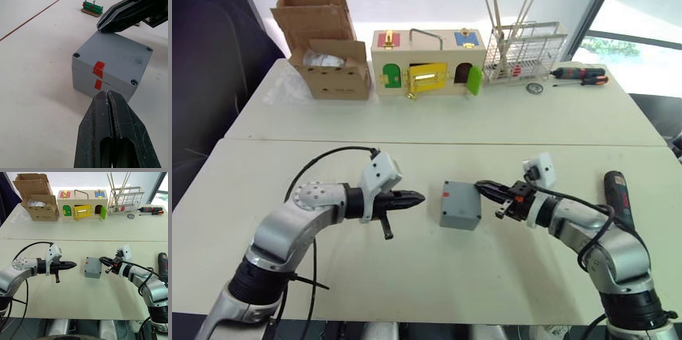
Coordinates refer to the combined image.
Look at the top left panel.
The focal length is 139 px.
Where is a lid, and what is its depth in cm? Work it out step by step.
Position in the image: (115, 58)
Edge pixels: (82, 45), (143, 72)
Span in the image = √((143 − 82)² + (72 − 45)²) = 67 px
True span ≈ 7.4 cm
Depth = focal length × true span / span in the image = 139 × 7.4 / 67 = 15.4 cm
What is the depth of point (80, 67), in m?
0.152
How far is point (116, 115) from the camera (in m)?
0.067
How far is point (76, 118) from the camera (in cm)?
16.7
